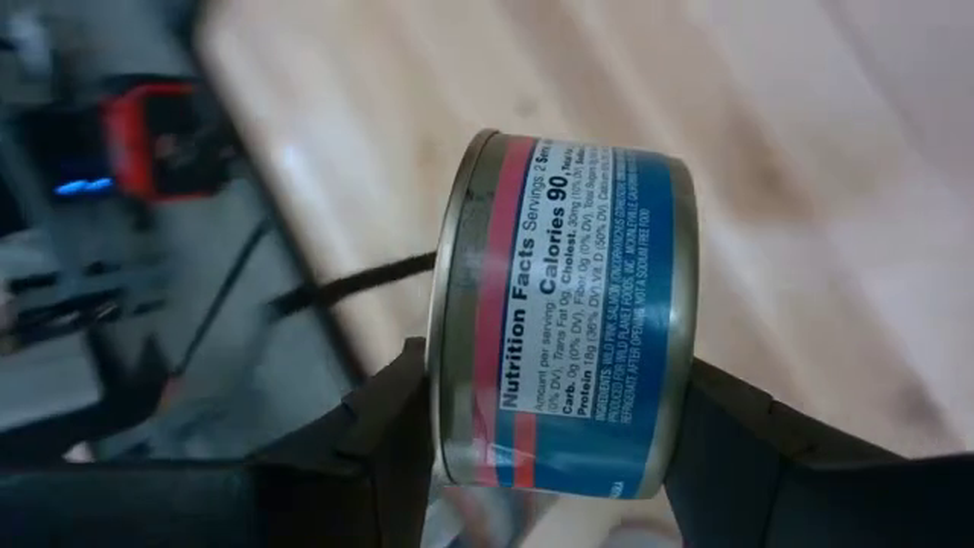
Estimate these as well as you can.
open gripper how much for the blue-and-red labelled tin?
(a) 4.3 cm (b) 8.4 cm
-> (a)
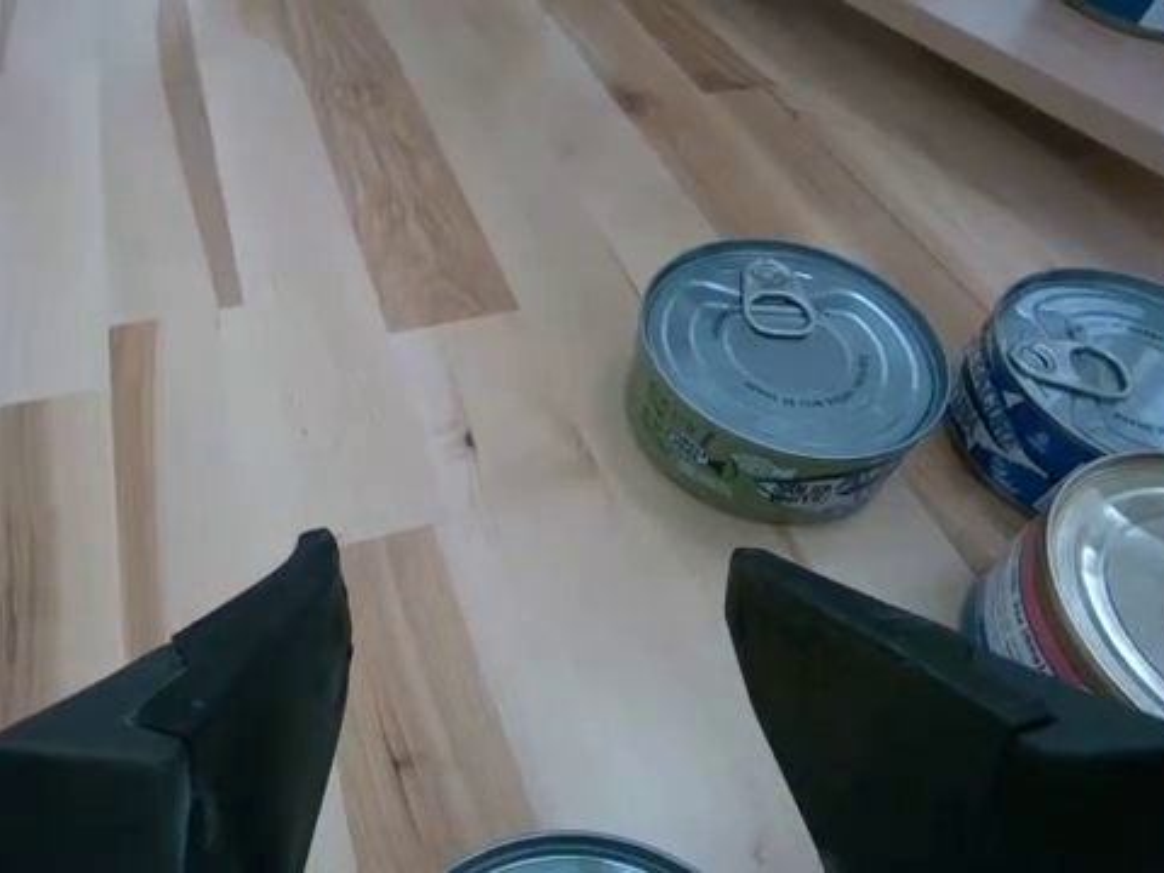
open gripper how much for the green-labelled loose tin?
(a) 8.0 cm (b) 12.1 cm
-> (a)
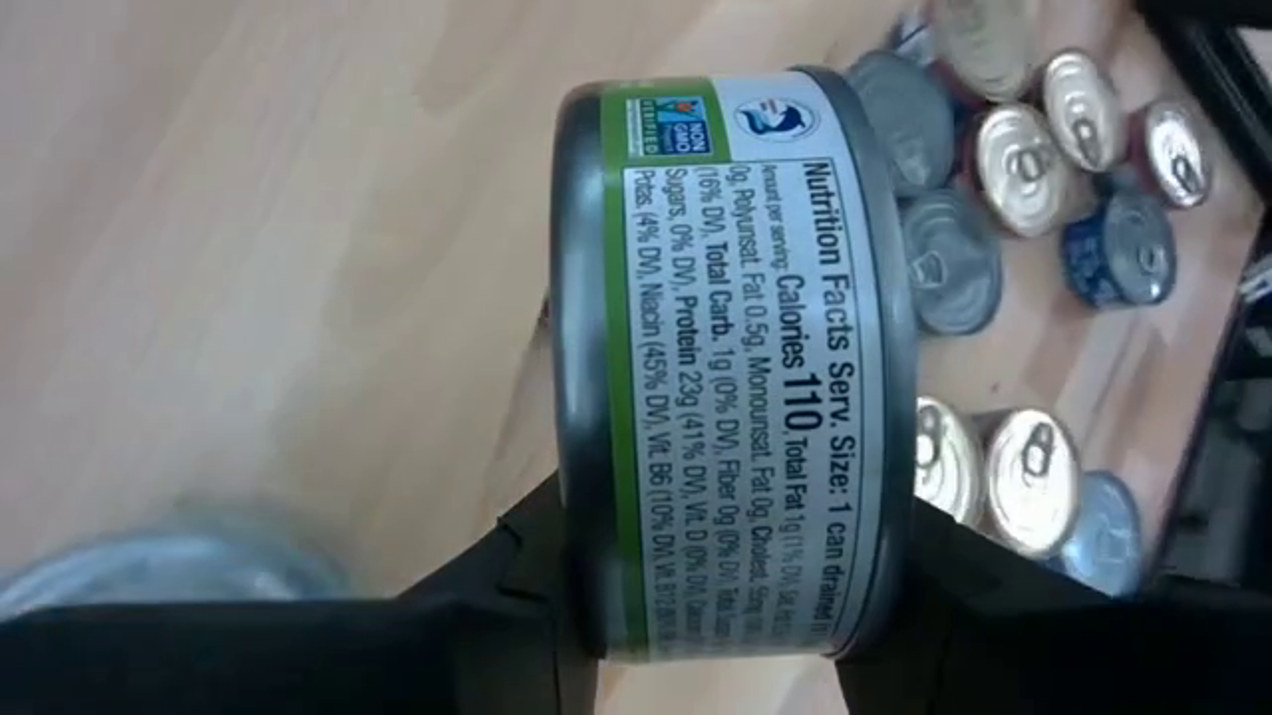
open gripper how much for the green-labelled tin?
(a) 6.8 cm (b) 3.7 cm (c) 12.5 cm
-> (b)
